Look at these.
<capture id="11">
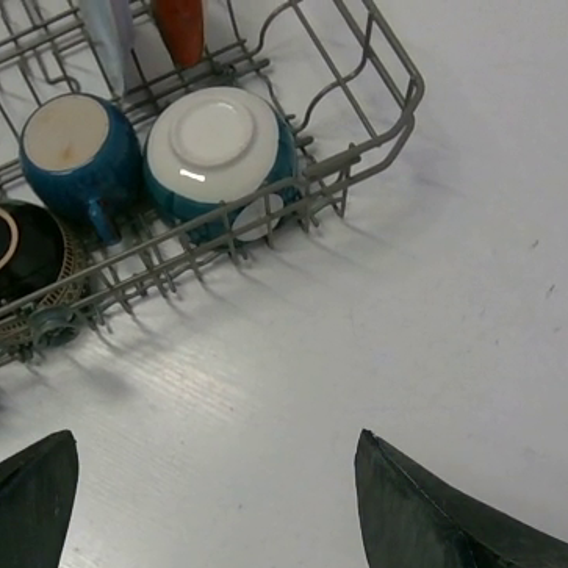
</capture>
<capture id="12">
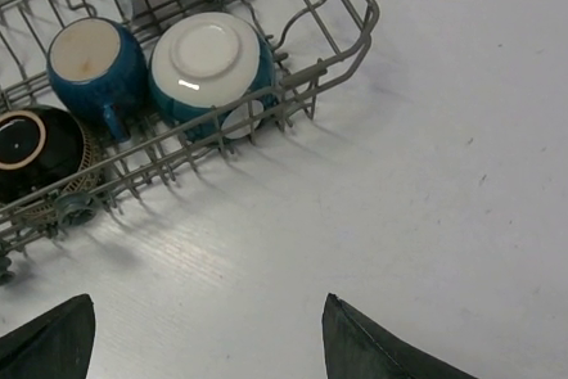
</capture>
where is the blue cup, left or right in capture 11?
Left.
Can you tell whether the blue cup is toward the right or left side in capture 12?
Left.
